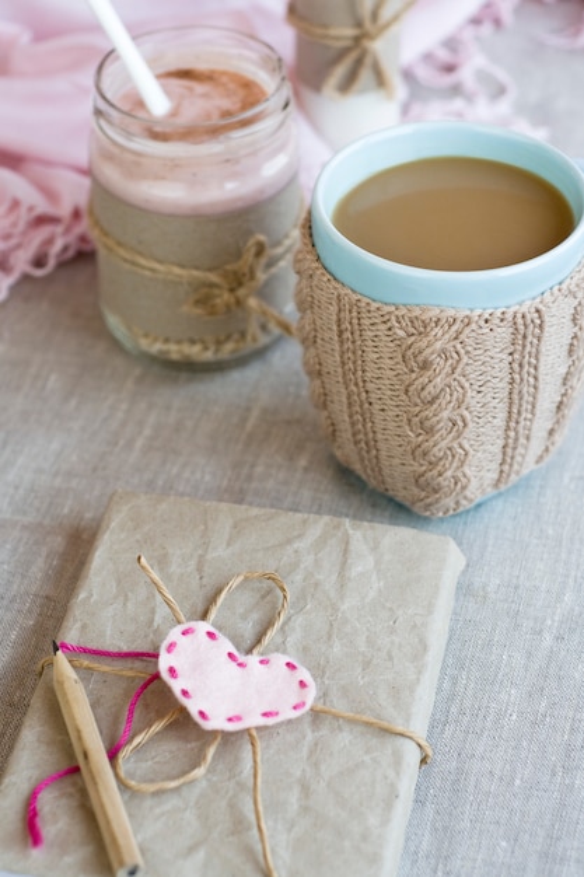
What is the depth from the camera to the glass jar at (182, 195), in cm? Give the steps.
Opposite edges: (194, 27), (194, 363)
Real size across the line of sight ≈ 11.8 cm
Size in pixels = 363 - 27 = 336 px
Focal length ≈ 1930 px
Depth = focal length × real size / size in pixels = 1930 × 11.8 / 336 = 67.8 cm
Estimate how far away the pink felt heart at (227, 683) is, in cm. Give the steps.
Opposite edges: (160, 648), (310, 710)
Real size across the line of sight ≈ 4.8 cm
Size in pixels = √((310 - 160)² + (710 - 648)²) = 162 px
Depth = focal length × real size / size in pixels = 1930 × 4.8 / 162 = 57.2 cm
